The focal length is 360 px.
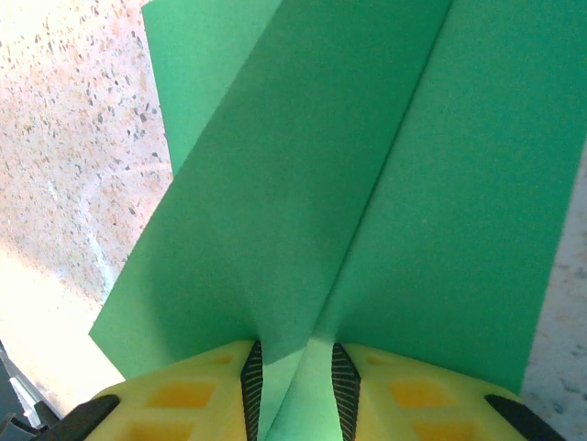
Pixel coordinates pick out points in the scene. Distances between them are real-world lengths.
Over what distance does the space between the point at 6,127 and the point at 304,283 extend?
0.21m

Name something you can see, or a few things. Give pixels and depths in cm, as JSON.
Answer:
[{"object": "paper", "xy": [367, 184], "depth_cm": 6.9}]

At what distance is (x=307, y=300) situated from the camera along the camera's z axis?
0.09 m

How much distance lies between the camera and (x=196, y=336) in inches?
3.83

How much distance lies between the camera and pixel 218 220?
0.276 feet

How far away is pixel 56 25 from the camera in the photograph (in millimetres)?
126

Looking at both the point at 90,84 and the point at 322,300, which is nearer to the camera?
the point at 322,300

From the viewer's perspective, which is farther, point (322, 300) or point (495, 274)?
point (322, 300)

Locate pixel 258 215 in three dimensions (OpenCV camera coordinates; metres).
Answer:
(-0.008, -0.002, 0.080)

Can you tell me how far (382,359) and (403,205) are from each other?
34mm

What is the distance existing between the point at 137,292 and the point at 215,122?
5.3cm

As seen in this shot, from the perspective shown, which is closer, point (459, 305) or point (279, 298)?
point (459, 305)

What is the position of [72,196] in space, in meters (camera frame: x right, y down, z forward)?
(-0.106, -0.013, 0.170)

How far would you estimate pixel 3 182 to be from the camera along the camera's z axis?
240 millimetres

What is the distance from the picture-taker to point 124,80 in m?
0.11

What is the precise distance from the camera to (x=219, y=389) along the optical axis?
6.5 cm

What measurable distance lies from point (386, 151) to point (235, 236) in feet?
0.13

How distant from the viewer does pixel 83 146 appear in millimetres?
145
